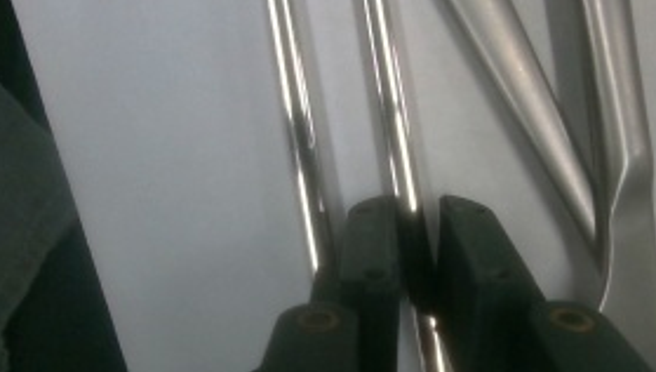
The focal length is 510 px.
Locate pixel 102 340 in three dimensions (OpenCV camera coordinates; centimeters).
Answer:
(-7.2, 5.0, 16.8)

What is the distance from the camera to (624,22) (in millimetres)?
99

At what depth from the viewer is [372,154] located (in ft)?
0.350

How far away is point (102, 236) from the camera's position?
11.2 centimetres

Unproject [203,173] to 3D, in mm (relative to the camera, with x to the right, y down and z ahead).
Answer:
(-26, -3, 109)

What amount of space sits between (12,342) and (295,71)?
138 millimetres

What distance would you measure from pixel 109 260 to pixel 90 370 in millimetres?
82

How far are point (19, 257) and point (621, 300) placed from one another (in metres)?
0.168

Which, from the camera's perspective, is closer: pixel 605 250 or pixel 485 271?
pixel 485 271

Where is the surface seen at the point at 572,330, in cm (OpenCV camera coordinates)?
(3.2, 1.9, 6.3)

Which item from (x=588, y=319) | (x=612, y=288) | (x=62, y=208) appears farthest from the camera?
(x=62, y=208)

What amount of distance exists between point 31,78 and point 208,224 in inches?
1.84

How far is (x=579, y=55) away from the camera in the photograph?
0.100 meters

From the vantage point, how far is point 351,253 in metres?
0.078

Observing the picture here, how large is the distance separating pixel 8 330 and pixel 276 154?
0.408 ft

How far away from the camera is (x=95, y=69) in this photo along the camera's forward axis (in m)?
0.109

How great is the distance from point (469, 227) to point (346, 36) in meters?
0.048

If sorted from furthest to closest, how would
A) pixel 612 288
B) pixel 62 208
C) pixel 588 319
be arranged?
pixel 62 208
pixel 612 288
pixel 588 319

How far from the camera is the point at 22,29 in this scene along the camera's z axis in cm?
10.9

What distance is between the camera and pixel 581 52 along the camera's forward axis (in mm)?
100

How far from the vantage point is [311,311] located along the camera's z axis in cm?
7.0

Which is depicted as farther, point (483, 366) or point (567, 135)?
point (567, 135)
